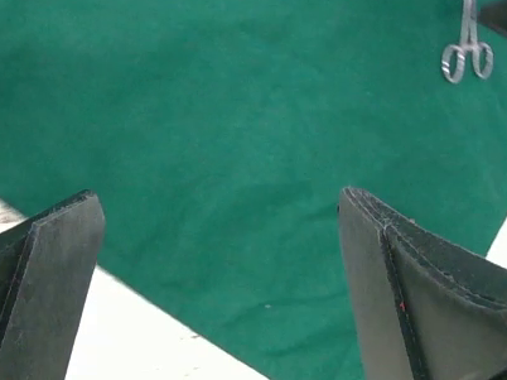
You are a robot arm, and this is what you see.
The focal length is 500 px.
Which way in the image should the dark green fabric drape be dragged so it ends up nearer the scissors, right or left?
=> right
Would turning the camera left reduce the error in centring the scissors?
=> no
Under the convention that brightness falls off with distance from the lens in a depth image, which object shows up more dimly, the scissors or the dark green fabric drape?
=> the scissors
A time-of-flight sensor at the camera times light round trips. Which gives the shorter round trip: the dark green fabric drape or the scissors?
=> the dark green fabric drape
